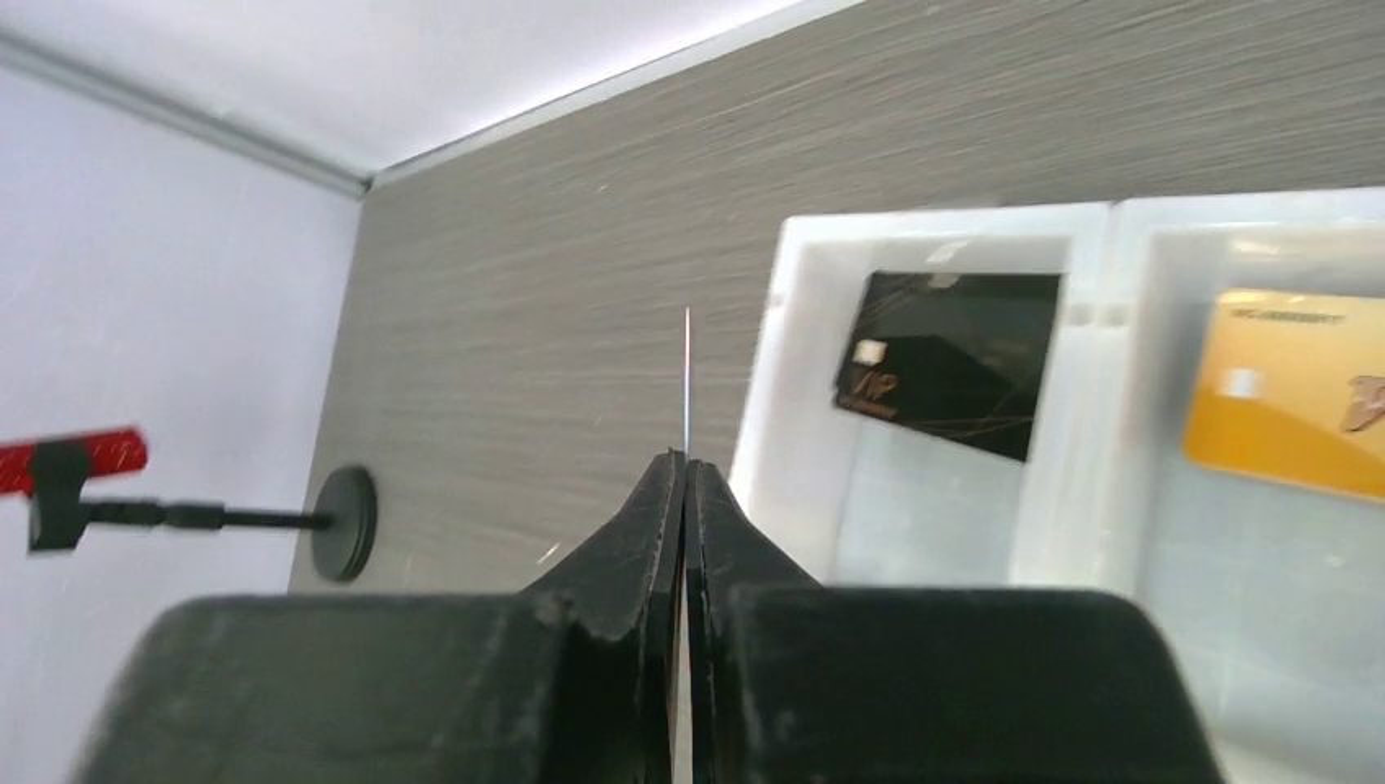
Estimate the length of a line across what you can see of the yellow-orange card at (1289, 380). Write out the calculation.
Actual size ≈ 5.5 cm
Edges: (1282, 480), (1296, 293)
Apparent size = √((1296 − 1282)² + (480 − 293)²) = 188 px
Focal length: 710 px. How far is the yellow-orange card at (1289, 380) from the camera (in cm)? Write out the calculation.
Distance = focal length × actual size ÷ apparent size = 710 × 5.5 ÷ 188 = 20.8 cm
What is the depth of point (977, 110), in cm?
32.5
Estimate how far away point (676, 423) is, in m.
0.413
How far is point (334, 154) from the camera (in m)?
0.768
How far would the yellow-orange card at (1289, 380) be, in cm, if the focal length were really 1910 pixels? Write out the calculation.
Distance = focal length × actual size ÷ apparent size = 1910 × 5.5 ÷ 188 = 55.9 cm
